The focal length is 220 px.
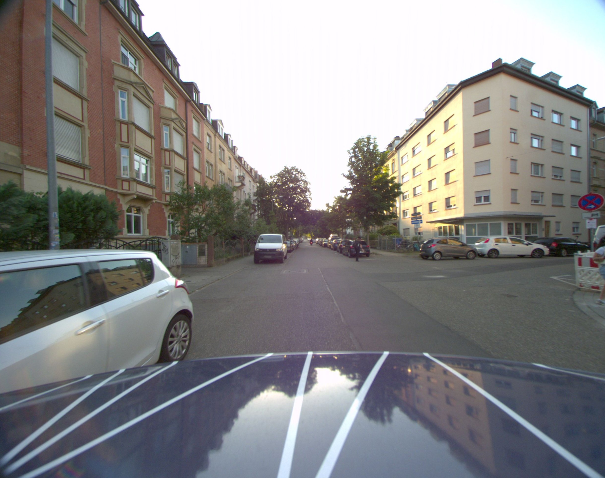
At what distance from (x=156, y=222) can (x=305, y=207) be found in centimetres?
2450

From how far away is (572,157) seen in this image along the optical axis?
23.4 meters

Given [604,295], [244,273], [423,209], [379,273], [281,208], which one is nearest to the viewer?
[604,295]

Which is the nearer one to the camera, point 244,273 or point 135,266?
point 135,266

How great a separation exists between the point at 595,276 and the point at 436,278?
4.24m

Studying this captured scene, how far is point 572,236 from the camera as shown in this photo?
2346 centimetres

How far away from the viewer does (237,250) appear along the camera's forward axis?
2099cm

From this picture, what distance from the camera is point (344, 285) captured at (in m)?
7.67

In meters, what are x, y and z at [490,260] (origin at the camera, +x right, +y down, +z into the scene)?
(12.56, 1.42, 14.46)

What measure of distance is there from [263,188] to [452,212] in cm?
2819

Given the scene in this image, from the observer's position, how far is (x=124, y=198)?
1449 centimetres

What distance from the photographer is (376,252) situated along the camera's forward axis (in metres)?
24.0

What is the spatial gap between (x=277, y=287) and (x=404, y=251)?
1783 centimetres

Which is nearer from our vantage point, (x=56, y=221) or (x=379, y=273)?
(x=56, y=221)

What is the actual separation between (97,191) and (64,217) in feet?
31.9

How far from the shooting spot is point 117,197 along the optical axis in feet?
46.2

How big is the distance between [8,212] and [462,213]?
27.6 m

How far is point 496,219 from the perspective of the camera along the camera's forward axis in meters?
19.7

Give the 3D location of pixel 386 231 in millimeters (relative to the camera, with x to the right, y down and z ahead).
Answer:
(13048, -1205, 34282)

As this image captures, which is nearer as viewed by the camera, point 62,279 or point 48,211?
point 62,279

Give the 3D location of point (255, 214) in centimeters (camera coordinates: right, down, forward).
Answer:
(-1068, -552, 5210)

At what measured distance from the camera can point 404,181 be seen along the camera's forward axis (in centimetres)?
3498

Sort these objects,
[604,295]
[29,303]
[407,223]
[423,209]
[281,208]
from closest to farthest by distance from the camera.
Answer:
1. [29,303]
2. [604,295]
3. [423,209]
4. [407,223]
5. [281,208]
